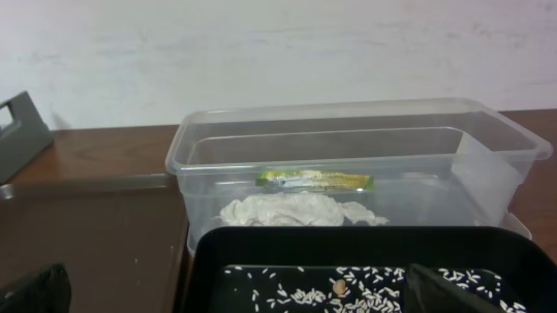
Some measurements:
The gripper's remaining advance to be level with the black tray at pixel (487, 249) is 15.9 cm.
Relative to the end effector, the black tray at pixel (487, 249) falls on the right.
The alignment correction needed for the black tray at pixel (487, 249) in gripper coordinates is 21.8 cm to the right and 10.8 cm down.
